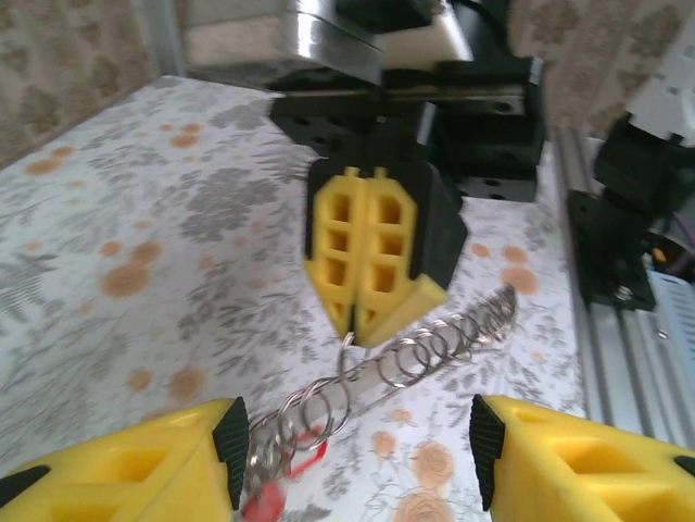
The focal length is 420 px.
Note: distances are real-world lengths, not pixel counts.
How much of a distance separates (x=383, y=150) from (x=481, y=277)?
33.0 cm

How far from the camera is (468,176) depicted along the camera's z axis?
0.573 ft

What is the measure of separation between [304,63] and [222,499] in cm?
9.9

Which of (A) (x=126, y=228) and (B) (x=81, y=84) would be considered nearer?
(A) (x=126, y=228)

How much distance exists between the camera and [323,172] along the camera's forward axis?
0.521 feet

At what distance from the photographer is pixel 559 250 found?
484 mm

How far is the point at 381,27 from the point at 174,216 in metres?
0.439

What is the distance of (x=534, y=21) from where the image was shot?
0.626m

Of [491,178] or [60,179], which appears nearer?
[491,178]

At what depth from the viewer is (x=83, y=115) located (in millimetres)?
687

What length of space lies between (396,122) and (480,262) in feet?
1.131

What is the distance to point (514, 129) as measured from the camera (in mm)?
150

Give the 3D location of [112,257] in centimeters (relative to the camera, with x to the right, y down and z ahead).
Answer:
(-24.8, -0.5, 43.7)

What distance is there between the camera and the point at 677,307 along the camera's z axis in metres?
0.428

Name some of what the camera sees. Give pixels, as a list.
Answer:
- keyring (434,343)
- red key (266,504)

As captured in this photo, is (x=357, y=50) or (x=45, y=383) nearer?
(x=357, y=50)

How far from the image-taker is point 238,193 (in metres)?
0.532

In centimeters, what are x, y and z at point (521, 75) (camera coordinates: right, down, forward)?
(5.3, -5.8, 13.1)
